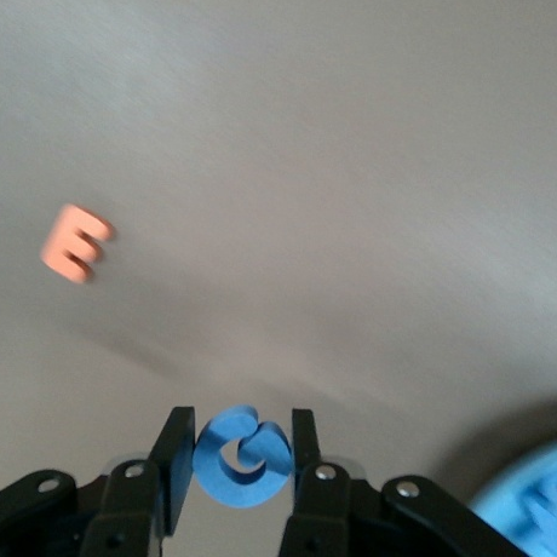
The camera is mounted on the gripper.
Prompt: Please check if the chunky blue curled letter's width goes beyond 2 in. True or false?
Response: false

